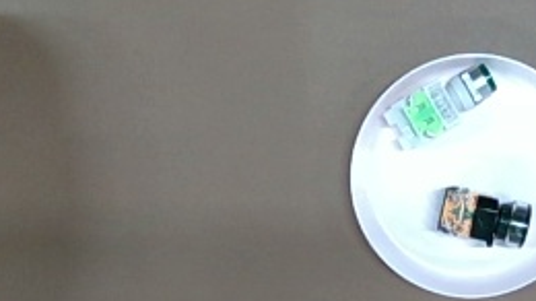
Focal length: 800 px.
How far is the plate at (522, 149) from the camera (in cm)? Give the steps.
True size ≈ 18.5 cm
Edges: (473, 54), (473, 297)
Size in pixels = 297 - 54 = 243 px
Depth = focal length * true size / size in pixels = 800 * 18.5 / 243 = 60.9 cm
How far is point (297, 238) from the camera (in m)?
0.637
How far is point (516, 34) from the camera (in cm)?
60.1
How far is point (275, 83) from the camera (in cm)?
61.8
